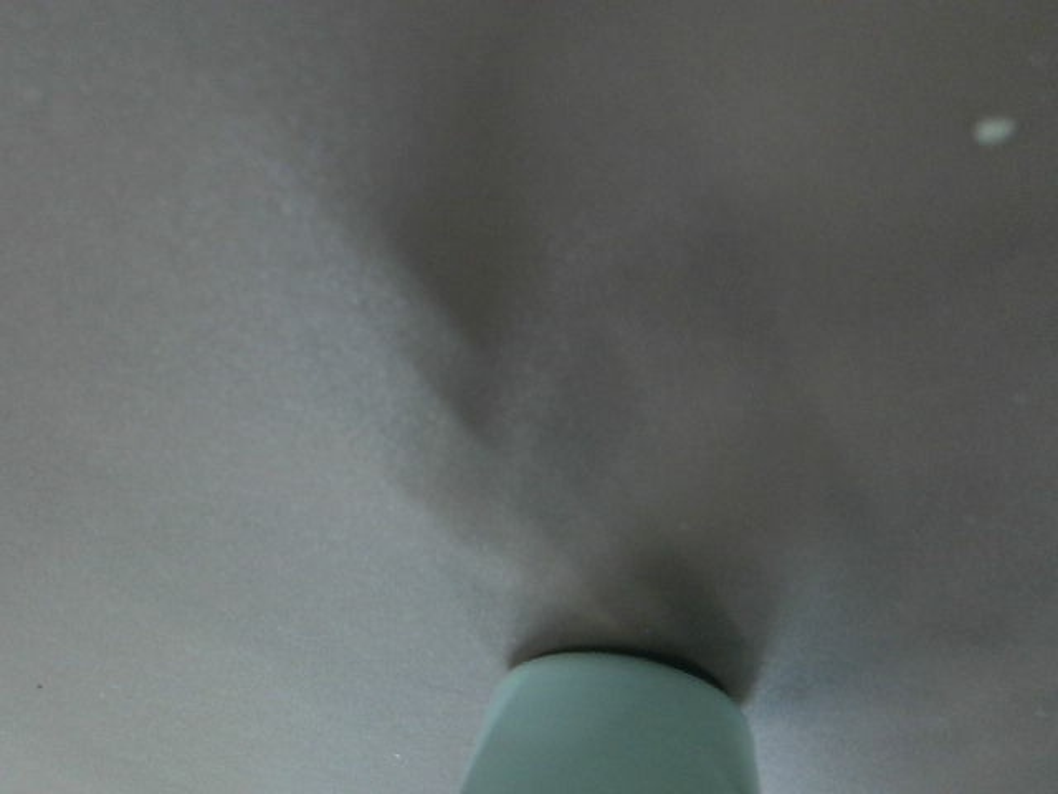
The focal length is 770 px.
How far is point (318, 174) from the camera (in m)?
0.081
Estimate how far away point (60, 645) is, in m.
0.231
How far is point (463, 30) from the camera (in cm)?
6.7
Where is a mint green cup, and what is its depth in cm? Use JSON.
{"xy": [579, 723], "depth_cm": 14.6}
